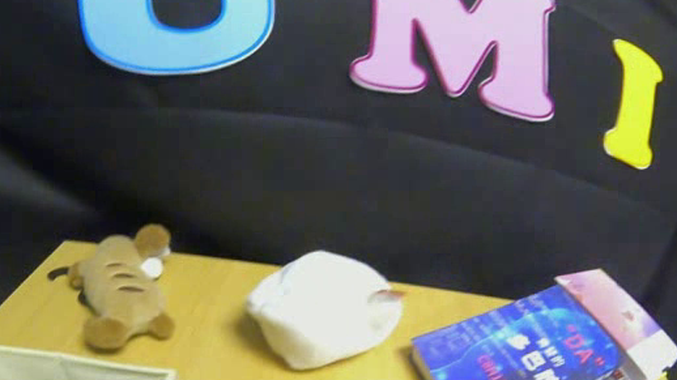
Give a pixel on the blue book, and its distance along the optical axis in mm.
(512, 362), 467 mm

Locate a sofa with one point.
I can't spot any sofa.

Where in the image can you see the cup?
I can't spot any cup.

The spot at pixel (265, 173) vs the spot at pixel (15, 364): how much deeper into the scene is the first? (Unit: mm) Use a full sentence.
How much farther the spot at pixel (265, 173) is than the spot at pixel (15, 364) from the camera: 466 mm.

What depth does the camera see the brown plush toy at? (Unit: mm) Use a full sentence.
The brown plush toy appears at a camera distance of 486 mm.

